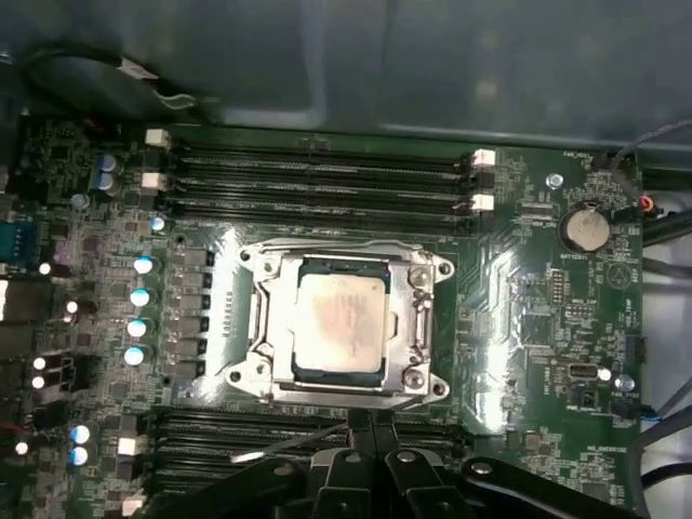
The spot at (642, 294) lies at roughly 20.3 cm from the camera.
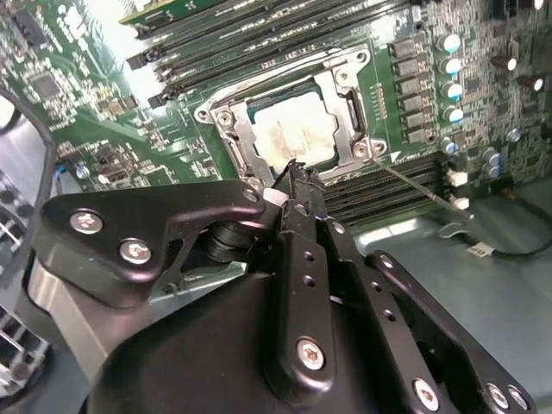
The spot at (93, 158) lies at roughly 21.1 cm from the camera.
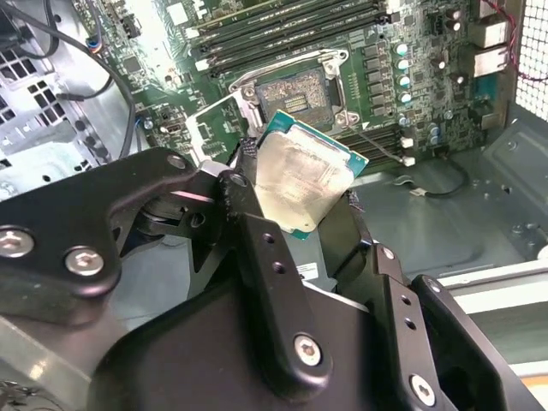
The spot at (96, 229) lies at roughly 6.7 cm from the camera.
